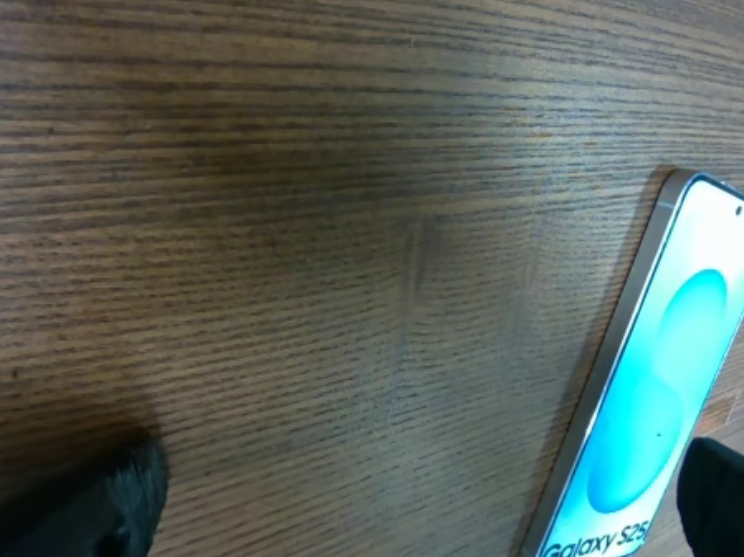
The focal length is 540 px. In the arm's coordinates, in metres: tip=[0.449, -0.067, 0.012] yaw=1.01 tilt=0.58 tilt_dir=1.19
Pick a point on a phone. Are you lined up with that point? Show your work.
Phone: pixel (711, 233)
Where the gripper would land: (351, 386)
Gap right in the image ≈ 0.123 m
Gap up in the image ≈ 0.019 m
Image right, in the arm's axes = (cos(yaw), sin(yaw)) = (cos(1.01), sin(1.01)) = (0.532, 0.847)
Image up, in the arm's axes = (-sin(yaw), cos(yaw)) = (-0.847, 0.532)
Move = gap right × image right + gap up × image up = 0.123 × (0.532, 0.847) + 0.019 × (-0.847, 0.532) = (0.049, 0.114) m
Goal = tip + move = (0.449, -0.067) + (0.049, 0.114) = (0.498, 0.047) m
Distance to move = √(0.049² + 0.114²) = 0.124 m
Lined up (within 0.02 m)? 0.124 ≥ 0.02, so no
